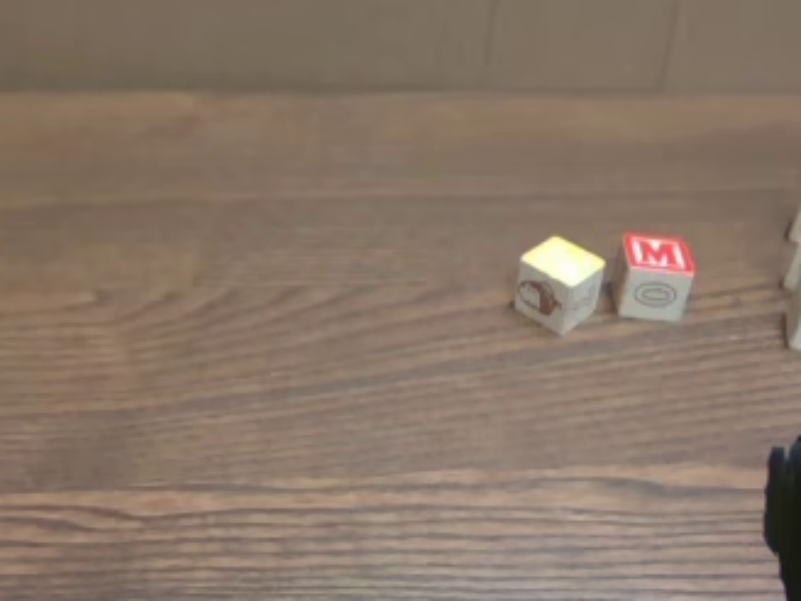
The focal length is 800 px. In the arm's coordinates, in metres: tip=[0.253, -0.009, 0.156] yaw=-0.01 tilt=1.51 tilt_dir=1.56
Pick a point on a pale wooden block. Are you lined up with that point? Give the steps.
Pale wooden block: at (558, 269)
Where the gripper would land if lowered vertically: below the image
Error right in the image ≈ 0.103 m
Error up in the image ≈ 0.239 m
Image right, in the arm's axes = (cos(yaw), sin(yaw)) = (cos(-0.01), sin(-0.01)) = (1.000, -0.010)
Image up, in the arm's axes = (-sin(yaw), cos(yaw)) = (0.010, 1.000)
Move = error right × image right + error up × image up = 0.103 × (1.000, -0.010) + 0.239 × (0.010, 1.000) = (0.105, 0.238) m
New position = tip + move = (0.253, -0.009) + (0.105, 0.238) = (0.358, 0.229) m
Distance to move = √(0.105² + 0.238²) = 0.260 m
Lined up (within 0.02 m)? 0.260 ≥ 0.02, so no
